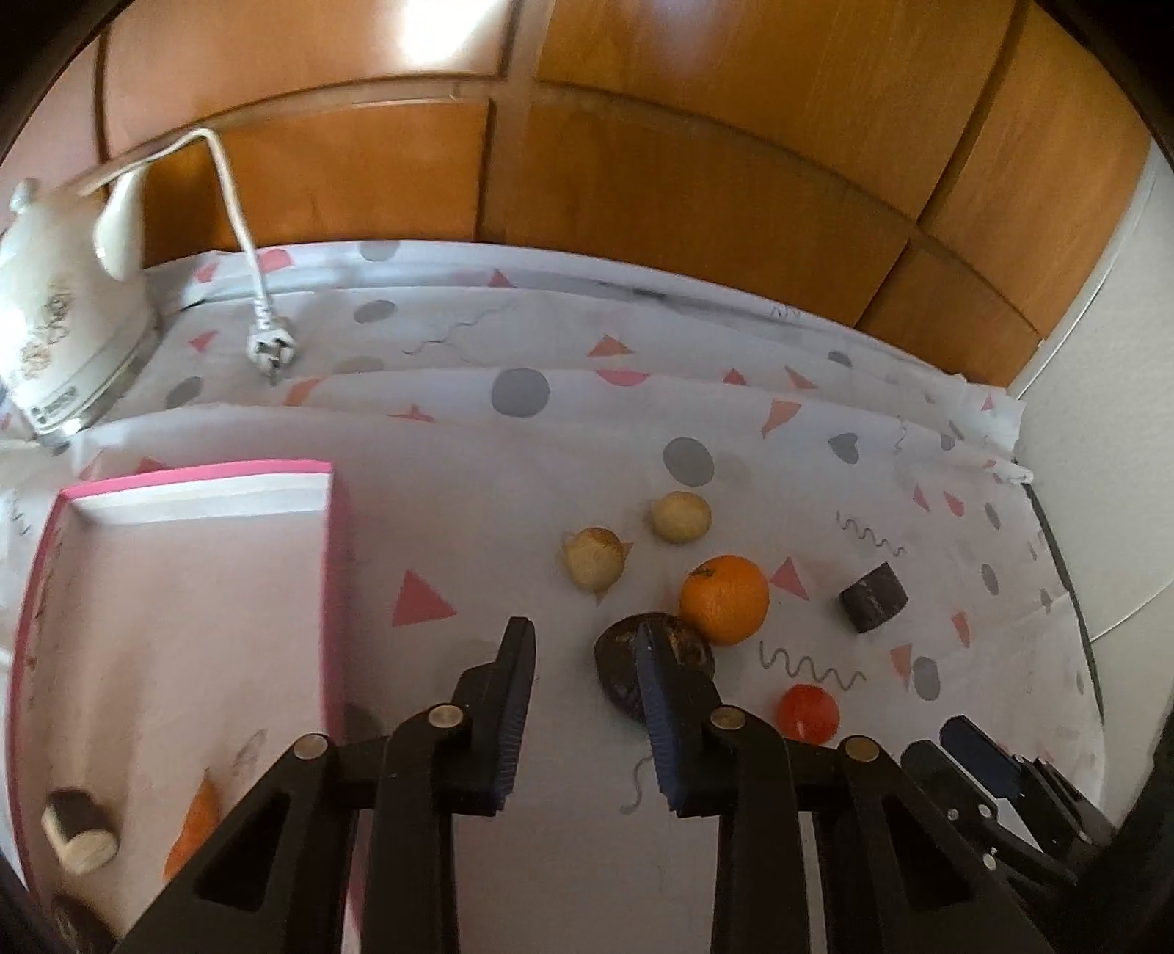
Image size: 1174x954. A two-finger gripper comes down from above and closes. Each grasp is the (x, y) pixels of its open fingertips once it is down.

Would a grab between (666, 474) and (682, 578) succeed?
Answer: No

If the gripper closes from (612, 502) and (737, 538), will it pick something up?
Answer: Yes

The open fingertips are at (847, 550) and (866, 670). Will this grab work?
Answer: Yes

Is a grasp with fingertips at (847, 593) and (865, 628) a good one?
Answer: No

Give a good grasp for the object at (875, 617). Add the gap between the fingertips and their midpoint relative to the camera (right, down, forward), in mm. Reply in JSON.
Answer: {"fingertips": [[840, 573], [880, 641]], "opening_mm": 46, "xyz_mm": [152, 53, 209]}

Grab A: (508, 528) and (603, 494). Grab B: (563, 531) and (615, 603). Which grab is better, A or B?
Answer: B

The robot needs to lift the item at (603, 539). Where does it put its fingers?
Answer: [[522, 585], [652, 545]]

